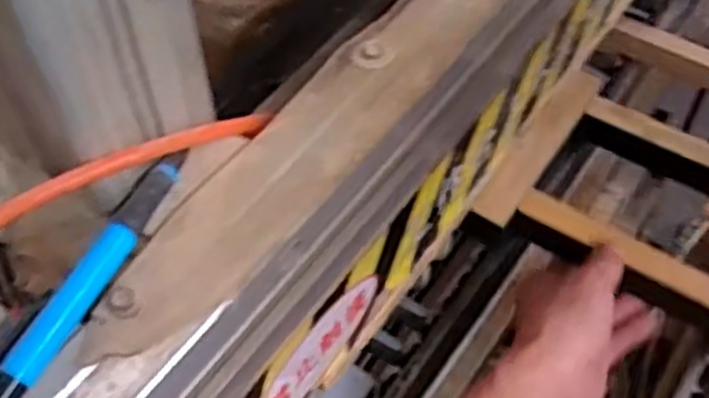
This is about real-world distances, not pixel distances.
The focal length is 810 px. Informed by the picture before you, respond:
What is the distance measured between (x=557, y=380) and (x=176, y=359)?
262 millimetres

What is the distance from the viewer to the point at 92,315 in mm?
285

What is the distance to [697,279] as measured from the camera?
22.04 inches

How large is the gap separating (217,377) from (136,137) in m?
0.104

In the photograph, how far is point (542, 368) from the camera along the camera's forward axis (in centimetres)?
47.3

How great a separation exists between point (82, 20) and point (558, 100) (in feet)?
1.576

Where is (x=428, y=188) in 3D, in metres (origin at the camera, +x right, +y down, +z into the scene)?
(0.041, -0.006, 0.453)

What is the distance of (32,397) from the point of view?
0.879 feet

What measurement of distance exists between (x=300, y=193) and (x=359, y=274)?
0.339 feet

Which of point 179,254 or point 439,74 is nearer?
point 179,254

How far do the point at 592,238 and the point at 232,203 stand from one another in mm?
340

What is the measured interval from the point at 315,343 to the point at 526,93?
23.4 cm

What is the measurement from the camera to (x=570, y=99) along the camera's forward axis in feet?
2.193

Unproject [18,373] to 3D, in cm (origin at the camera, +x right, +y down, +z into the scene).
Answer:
(-11.1, 5.8, 26.6)

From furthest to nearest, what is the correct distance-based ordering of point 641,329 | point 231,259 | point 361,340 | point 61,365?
point 641,329
point 361,340
point 231,259
point 61,365

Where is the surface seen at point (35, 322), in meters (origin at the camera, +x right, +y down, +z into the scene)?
(-0.109, 0.042, 0.276)

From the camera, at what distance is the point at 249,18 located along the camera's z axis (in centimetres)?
71.7

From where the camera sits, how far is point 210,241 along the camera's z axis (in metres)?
0.308

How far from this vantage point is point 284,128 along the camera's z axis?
1.118 feet

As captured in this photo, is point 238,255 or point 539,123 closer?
point 238,255

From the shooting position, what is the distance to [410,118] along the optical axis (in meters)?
0.374

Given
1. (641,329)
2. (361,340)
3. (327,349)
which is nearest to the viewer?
(327,349)

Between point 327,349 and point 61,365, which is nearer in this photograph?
point 61,365
